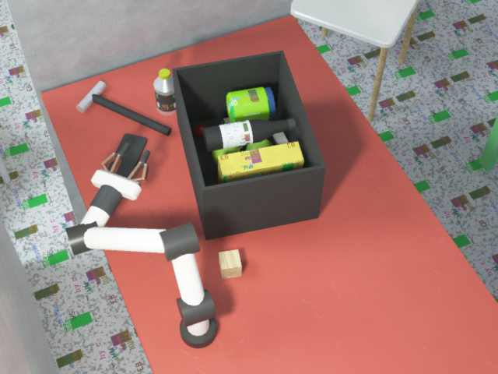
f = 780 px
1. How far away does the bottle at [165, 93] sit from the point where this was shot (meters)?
Approx. 2.15 m
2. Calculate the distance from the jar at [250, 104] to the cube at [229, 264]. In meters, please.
Approx. 0.43 m
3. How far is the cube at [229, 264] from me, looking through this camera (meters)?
Approx. 1.89 m
